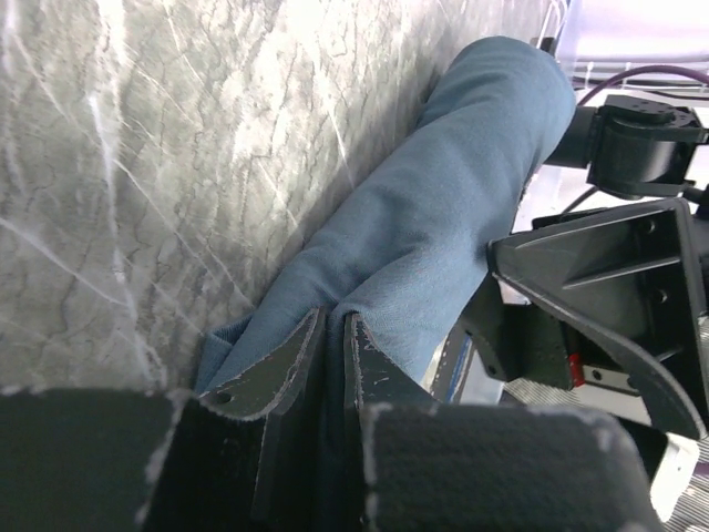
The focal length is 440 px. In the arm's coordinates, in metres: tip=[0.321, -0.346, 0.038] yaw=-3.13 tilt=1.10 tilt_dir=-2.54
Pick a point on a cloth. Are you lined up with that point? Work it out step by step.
Cloth: pixel (397, 259)
Where the gripper would land if lowered straight down: (335, 320)
Gap right in the image ≈ 0.020 m
Gap up in the image ≈ 0.018 m
Image right, in the arm's axes = (cos(yaw), sin(yaw)) = (cos(-3.13), sin(-3.13)) = (-1.000, -0.012)
Image up, in the arm's axes = (-sin(yaw), cos(yaw)) = (0.012, -1.000)
Move = gap right × image right + gap up × image up = 0.020 × (-1.000, -0.012) + 0.018 × (0.012, -1.000) = (-0.020, -0.018) m
New position = tip + move = (0.321, -0.346) + (-0.020, -0.018) = (0.301, -0.364) m
Length of the move = √((-0.020)² + (-0.018)²) = 0.027 m
Lined up (within 0.02 m)? 0.027 ≥ 0.02, so no
